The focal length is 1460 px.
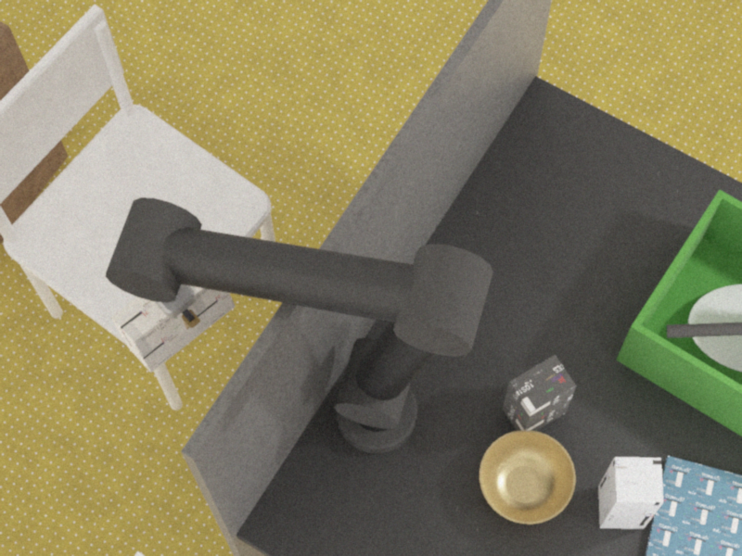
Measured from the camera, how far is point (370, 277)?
193.6cm

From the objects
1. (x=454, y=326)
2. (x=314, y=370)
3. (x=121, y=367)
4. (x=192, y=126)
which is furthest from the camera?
(x=192, y=126)

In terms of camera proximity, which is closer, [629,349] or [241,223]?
[629,349]

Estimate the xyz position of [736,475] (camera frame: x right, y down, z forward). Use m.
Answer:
(0.617, 0.334, 2.462)

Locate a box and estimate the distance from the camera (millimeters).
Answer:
(539, 396), 2375 millimeters

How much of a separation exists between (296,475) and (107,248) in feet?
2.75

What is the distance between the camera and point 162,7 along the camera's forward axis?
384.4cm

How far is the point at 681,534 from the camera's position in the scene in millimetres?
2426

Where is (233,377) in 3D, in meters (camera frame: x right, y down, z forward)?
(-0.189, 0.137, 2.004)

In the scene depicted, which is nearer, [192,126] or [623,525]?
[623,525]

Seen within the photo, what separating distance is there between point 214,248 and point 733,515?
1022 mm

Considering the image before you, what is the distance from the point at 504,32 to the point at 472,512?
31.54 inches

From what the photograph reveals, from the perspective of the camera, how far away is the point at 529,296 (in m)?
2.61

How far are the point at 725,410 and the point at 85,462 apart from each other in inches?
62.22

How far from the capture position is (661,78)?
374.7 cm

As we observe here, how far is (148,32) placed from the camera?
3816 mm

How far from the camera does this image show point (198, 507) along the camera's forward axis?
3.35 metres

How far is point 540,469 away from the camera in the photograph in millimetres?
2485
